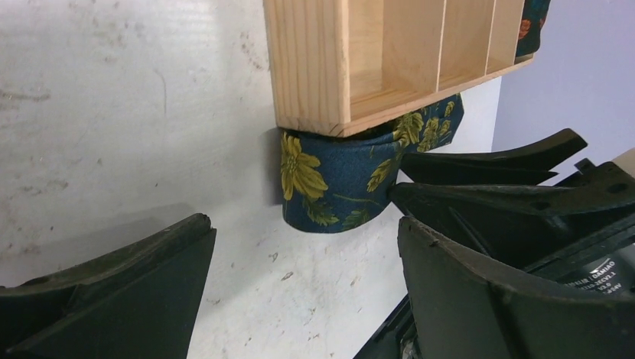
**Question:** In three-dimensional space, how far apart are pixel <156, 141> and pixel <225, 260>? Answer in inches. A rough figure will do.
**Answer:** about 3 in

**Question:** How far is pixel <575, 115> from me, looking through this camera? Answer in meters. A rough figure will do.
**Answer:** about 0.54 m

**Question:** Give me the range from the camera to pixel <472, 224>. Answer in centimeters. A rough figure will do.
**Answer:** about 20 cm

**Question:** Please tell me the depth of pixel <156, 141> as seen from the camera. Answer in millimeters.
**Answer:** about 143 mm

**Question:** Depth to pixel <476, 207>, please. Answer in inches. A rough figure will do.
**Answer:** about 8 in

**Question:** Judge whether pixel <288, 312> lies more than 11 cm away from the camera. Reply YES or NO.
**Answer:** YES

